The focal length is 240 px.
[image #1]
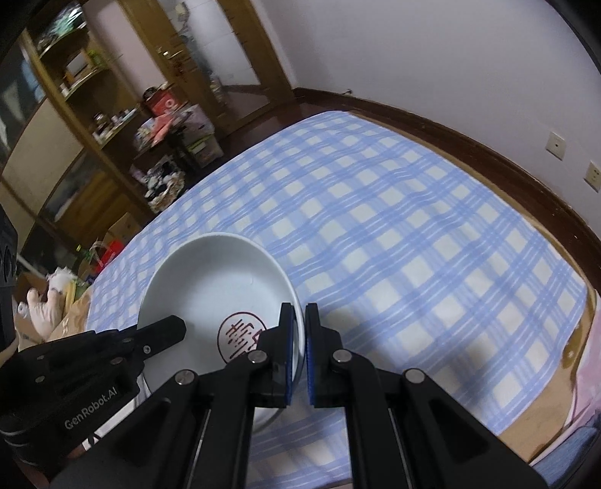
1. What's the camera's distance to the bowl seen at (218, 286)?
About 158 mm from the camera.
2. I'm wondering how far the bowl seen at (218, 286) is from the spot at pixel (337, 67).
Just about 1670 mm.
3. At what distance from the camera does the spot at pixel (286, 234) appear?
Looks like 334 mm.
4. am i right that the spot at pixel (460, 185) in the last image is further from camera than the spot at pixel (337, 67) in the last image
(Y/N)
N.
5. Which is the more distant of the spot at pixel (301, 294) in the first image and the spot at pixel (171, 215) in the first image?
The spot at pixel (171, 215) in the first image, I'd say.
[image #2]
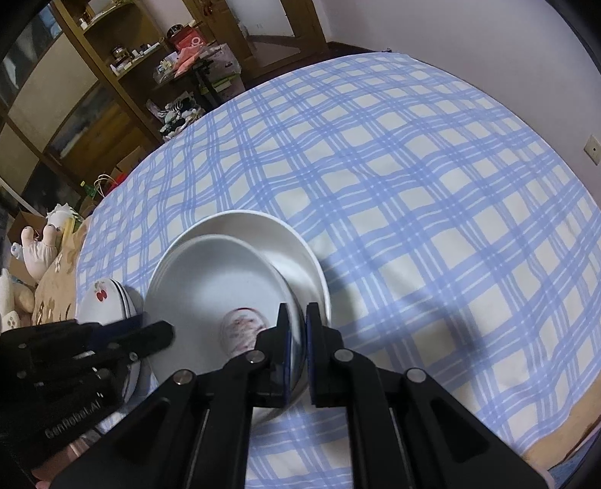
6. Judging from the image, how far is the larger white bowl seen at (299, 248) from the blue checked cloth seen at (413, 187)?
Roughly 128 mm.
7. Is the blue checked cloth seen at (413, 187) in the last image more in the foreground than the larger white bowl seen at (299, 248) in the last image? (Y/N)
N.
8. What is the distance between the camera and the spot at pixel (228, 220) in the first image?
Roughly 403 mm from the viewpoint.
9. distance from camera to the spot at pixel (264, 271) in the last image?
The camera is 141 mm from the spot at pixel (264, 271) in the last image.
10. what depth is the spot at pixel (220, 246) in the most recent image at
Depth: 143 mm.
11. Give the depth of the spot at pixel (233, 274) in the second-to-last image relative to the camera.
It's 155 mm away.
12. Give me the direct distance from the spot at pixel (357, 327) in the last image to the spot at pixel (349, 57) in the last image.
Roughly 513 mm.
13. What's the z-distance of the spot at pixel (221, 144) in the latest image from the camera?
It's about 334 mm away.
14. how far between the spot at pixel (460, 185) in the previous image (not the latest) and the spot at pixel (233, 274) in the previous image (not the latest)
About 337 mm, straight-line.
